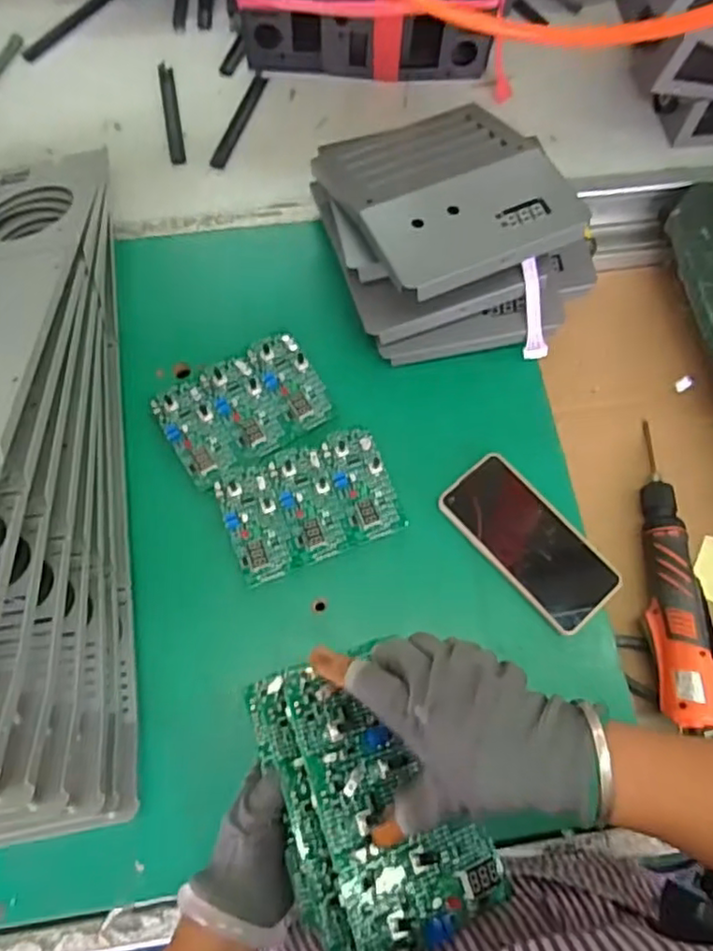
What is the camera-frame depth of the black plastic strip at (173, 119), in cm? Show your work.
Edge pixels: (163, 62), (179, 165)
Real size across the view ≈ 11.8 cm
Apparent size = √((179 - 163)² + (165 - 62)²) = 104 px
Focal length ≈ 640 px
Depth = focal length · real size / apparent size = 640 · 11.8 / 104 = 72.6 cm
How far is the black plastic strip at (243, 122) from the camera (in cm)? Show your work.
Edge pixels: (262, 76), (215, 169)
Real size across the view ≈ 11.9 cm
Apparent size = √((262 - 215)² + (169 - 76)²) = 104 px
Depth = focal length · real size / apparent size = 640 · 11.9 / 104 = 73.2 cm
